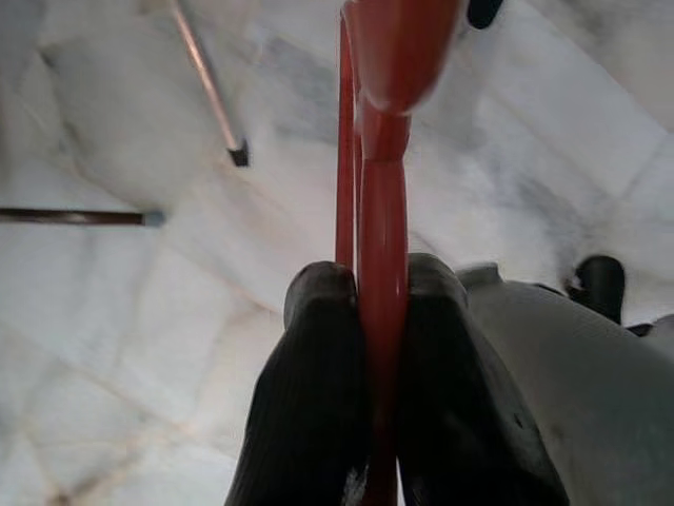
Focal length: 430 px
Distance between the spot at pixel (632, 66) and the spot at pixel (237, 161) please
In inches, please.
21.6
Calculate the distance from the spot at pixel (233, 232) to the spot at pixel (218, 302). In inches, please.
4.3
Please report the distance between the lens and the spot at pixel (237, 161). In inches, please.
24.3
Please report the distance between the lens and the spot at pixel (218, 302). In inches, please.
25.5
